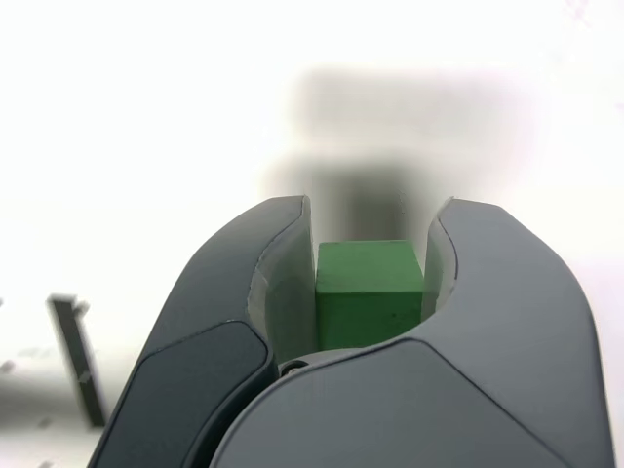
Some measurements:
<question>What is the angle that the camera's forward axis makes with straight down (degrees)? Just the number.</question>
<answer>27</answer>
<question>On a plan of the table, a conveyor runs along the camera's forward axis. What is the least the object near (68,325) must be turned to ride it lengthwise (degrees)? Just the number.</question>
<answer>1</answer>
